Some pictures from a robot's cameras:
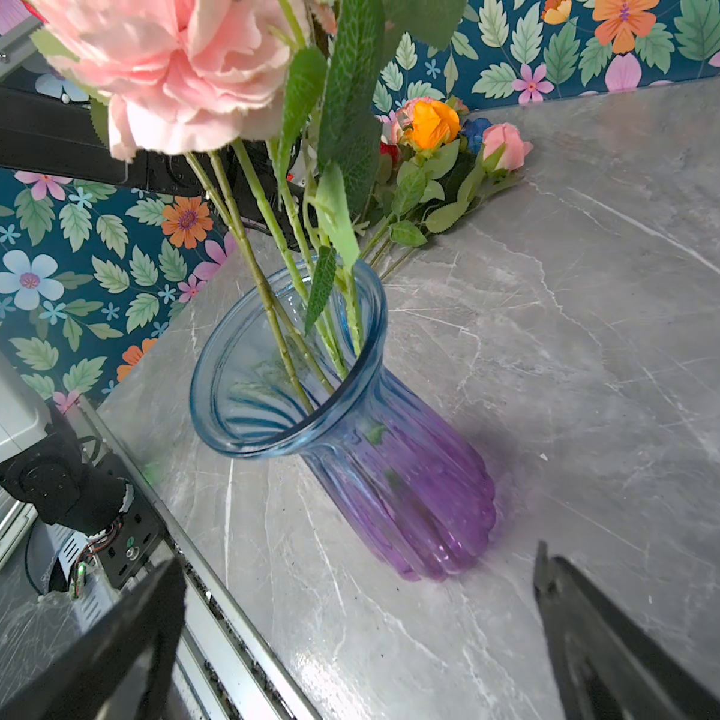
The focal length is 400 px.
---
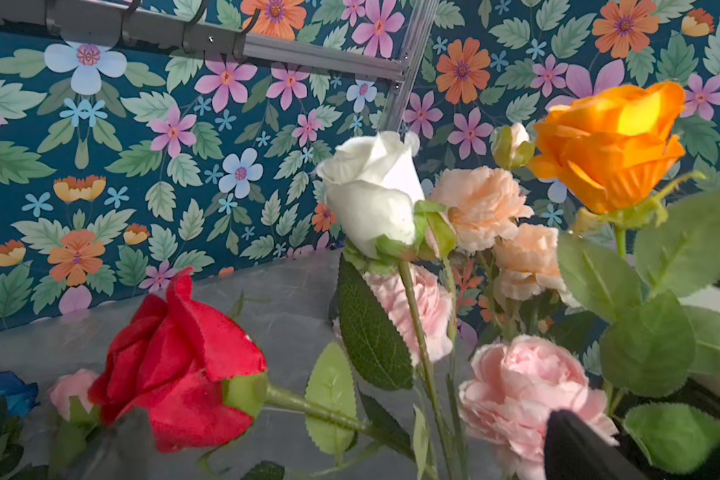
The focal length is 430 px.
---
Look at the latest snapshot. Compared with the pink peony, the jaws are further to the left in the image.
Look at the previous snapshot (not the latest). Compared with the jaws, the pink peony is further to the left in the image.
